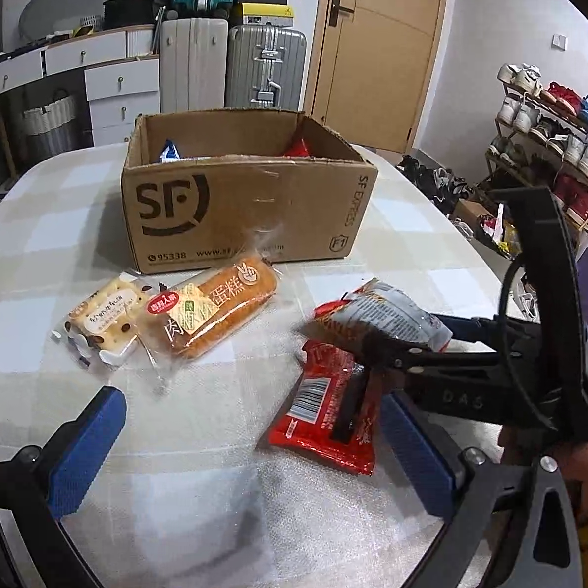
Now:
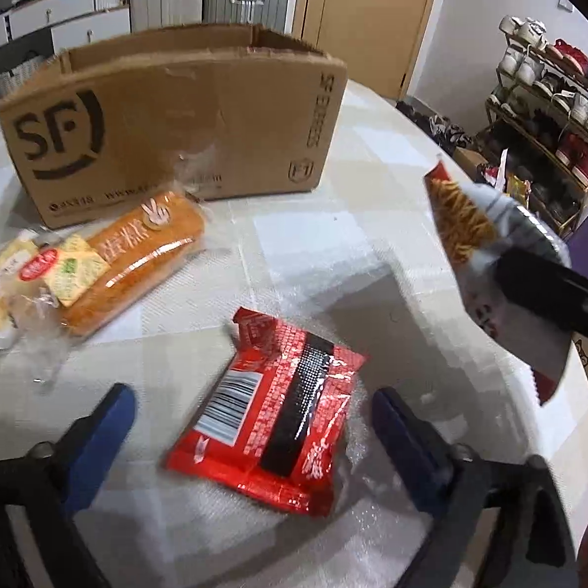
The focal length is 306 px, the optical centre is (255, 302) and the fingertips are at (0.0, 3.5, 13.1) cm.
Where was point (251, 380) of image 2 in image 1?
[324, 382]
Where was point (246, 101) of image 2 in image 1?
[309, 195]
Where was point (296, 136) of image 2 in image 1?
[338, 219]
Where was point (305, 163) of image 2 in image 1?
[342, 238]
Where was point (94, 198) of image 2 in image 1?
[187, 254]
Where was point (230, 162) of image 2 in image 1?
[291, 236]
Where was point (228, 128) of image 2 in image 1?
[293, 212]
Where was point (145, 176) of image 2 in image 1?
[229, 242]
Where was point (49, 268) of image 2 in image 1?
[172, 306]
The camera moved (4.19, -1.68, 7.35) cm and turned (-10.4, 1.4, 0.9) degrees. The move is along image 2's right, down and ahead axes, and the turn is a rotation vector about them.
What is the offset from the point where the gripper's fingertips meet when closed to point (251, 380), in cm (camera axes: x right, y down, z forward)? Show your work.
In image 1: (324, 382)
Lens distortion: small
Without the rotation = (324, 382) rotated by (10.4, -1.4, -0.9) degrees = (315, 324)
Disparity in x = 315 - 251 = 64 px
Pixels from centre = 315 - 255 = 60 px
Depth = (focal length * move right - pixels from centre * move ahead) / disparity = (306 * 4.19 - 60 * 7.35) / 64 = (1282.14 - 441) / 64 = 841.14 / 64 = 13.1 cm
Right of the camera = (x - centre x) * depth / focal length = (251 - 255) * 13.1 / 306 = -0.2 cm
Down from the camera = (y - centre y) * depth / focal length = (380 - 302) * 13.1 / 306 = 3.3 cm
From the fingertips = (right, down, depth) - fingertips = (-0.2, 3.3, 13.1) - (0.0, 3.5, 13.1) = (-0.2, -0.2, 0.0) cm
If I closed now, would that point be between the fingertips? yes
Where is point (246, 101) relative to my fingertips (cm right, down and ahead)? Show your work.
In image 1: (309, 195)
Lens distortion: too large to triangulate
Depth ~ 14.4 cm
Right of the camera ~ -0.5 cm
Down from the camera ~ -11.2 cm
From the fingertips = (right, down, depth) - fingertips = (-0.5, -11.2, 14.4) - (0.0, 3.5, 13.1) = (-0.5, -14.7, 1.3) cm
If I closed now, would that point be between the fingertips? no
